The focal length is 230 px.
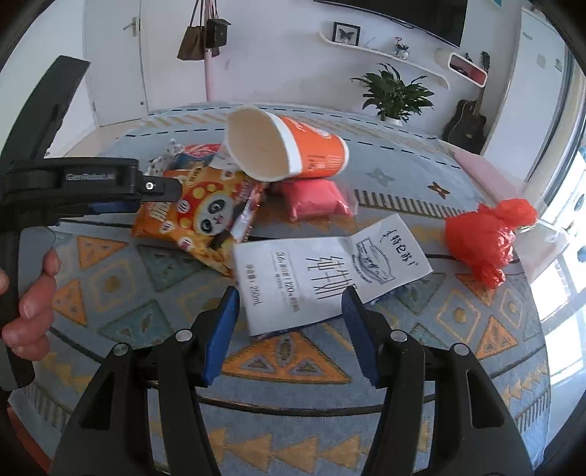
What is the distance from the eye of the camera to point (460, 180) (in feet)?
1.053

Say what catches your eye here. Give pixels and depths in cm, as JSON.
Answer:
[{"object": "potted plant", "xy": [395, 95], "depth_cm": 105.8}, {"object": "guitar", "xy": [466, 125], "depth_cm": 124.4}, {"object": "patterned rug", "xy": [109, 278], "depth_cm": 14.8}, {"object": "knotted red plastic bag", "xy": [486, 238], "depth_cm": 14.5}, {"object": "paper cup", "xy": [285, 146], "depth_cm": 14.8}, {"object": "pink packet", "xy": [314, 197], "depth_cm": 18.8}]

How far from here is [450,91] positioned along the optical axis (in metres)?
1.147

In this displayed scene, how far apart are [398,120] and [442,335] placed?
4.852ft

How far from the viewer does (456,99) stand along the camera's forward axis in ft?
3.857

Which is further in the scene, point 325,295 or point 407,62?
point 407,62

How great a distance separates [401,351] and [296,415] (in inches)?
3.34

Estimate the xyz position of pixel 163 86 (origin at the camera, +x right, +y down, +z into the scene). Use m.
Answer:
(-1.033, -1.209, 1.288)

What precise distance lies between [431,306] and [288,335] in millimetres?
122

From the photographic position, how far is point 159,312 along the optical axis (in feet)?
0.454

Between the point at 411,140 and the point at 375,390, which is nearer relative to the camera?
the point at 375,390

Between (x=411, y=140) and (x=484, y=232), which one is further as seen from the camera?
(x=411, y=140)

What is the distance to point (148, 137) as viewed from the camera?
0.322 m

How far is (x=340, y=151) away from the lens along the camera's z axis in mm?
217

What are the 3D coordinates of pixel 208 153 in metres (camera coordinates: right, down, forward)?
(-0.100, -0.101, 0.246)

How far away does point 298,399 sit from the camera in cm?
11.2

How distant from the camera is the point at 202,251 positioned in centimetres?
16.5

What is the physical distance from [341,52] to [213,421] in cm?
174.3
